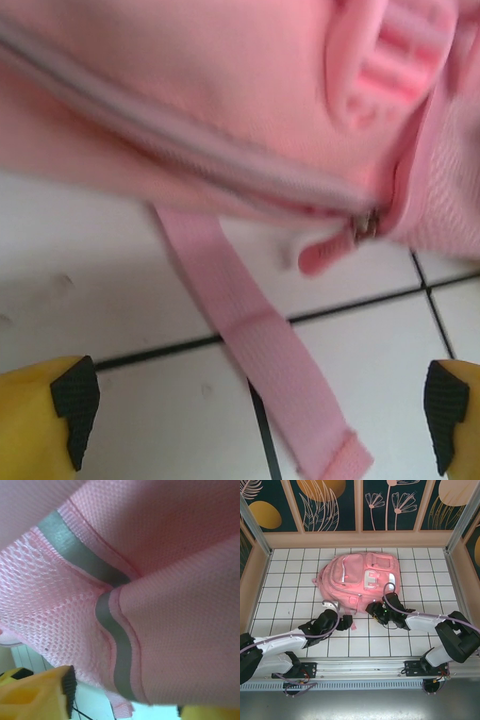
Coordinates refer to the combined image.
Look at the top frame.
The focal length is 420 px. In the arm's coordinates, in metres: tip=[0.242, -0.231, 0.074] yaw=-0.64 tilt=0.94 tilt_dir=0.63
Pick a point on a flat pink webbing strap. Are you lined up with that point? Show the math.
Flat pink webbing strap: pixel (235, 320)
Going straight down, the gripper lands at: (189, 393)
Error right in the image ≈ 0.016 m
Error up in the image ≈ 0.027 m
Image right, in the arm's axes = (cos(yaw), sin(yaw)) = (cos(-0.64), sin(-0.64)) = (0.802, -0.597)
Image up, in the arm's axes = (-sin(yaw), cos(yaw)) = (0.597, 0.802)
Move = error right × image right + error up × image up = 0.016 × (0.802, -0.597) + 0.027 × (0.597, 0.802) = (0.029, 0.012) m
Target = tip + move = (0.242, -0.231) + (0.029, 0.012) = (0.271, -0.219) m
Distance to move = √(0.029² + 0.012²) = 0.031 m
Lined up (within 0.02 m)? 0.031 ≥ 0.02, so no
